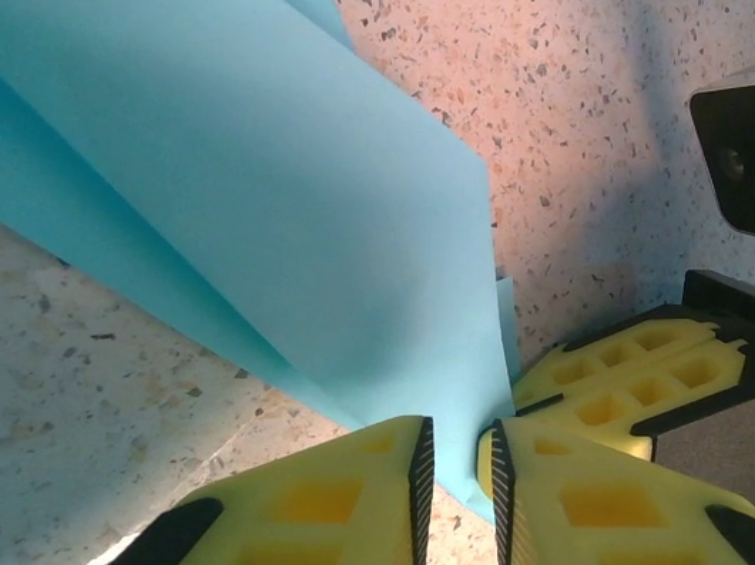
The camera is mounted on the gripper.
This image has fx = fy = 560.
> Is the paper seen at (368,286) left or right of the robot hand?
Left, no doubt.
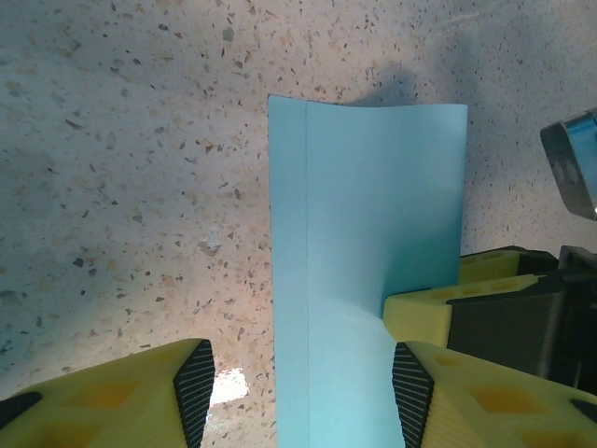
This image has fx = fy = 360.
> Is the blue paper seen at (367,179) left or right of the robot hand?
Right, no doubt.
